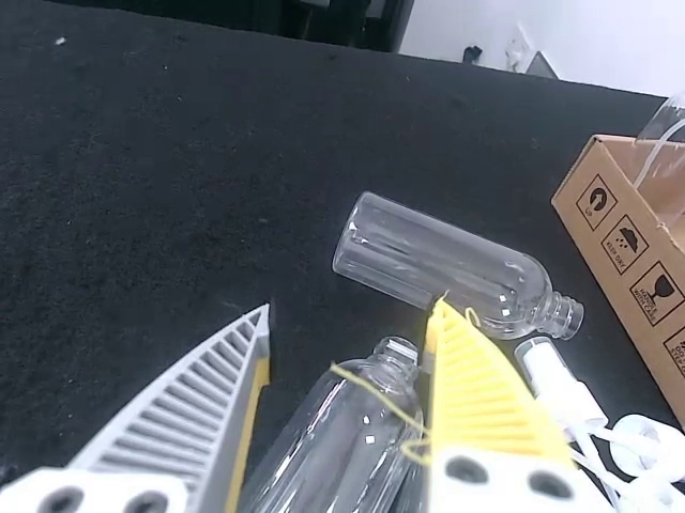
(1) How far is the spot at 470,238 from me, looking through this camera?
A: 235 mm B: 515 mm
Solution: A
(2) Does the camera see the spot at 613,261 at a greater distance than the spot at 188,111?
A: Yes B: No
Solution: B
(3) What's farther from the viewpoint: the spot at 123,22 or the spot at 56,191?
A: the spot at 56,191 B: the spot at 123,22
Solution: B
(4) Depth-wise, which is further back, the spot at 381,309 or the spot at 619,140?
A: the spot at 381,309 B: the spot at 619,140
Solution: B
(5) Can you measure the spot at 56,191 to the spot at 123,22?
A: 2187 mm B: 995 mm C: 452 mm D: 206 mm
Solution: D
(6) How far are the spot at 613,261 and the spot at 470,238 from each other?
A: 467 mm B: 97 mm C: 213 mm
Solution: B
